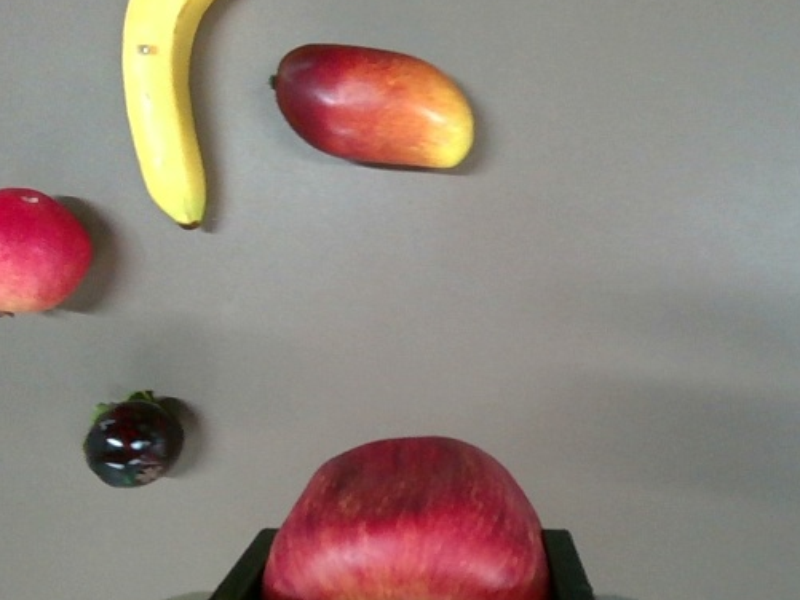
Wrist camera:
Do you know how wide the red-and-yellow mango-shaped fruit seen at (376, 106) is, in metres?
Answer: 0.06 m
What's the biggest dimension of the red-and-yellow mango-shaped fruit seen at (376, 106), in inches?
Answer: 5 in
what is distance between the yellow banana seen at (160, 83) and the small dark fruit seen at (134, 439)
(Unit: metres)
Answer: 0.23 m
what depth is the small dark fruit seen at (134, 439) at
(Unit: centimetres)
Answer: 41 cm
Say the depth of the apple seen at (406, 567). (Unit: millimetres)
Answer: 122 mm
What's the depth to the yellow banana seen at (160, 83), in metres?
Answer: 0.37 m
